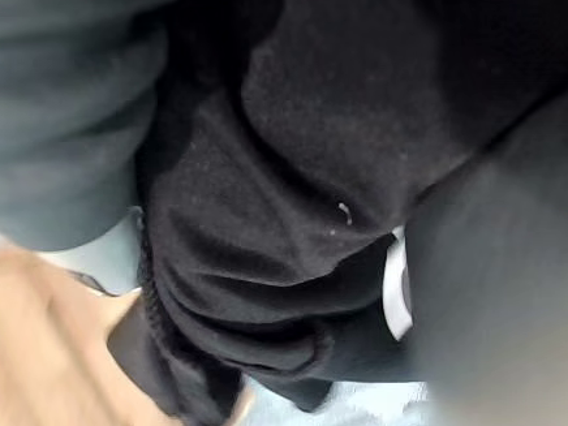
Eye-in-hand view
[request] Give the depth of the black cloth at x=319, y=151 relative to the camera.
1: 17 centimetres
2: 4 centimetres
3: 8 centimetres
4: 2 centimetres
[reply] 3: 8 centimetres
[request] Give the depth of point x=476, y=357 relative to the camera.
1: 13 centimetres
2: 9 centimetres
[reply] 2: 9 centimetres
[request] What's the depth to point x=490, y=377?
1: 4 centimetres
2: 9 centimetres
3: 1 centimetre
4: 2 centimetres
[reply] 2: 9 centimetres
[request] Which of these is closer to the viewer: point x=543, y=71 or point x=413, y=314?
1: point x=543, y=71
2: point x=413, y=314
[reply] 1: point x=543, y=71
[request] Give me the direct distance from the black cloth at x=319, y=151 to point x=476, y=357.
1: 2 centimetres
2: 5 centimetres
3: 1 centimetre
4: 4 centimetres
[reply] 2: 5 centimetres
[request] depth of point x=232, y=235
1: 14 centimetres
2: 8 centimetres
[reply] 2: 8 centimetres
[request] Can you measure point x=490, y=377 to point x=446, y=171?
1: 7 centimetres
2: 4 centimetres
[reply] 2: 4 centimetres
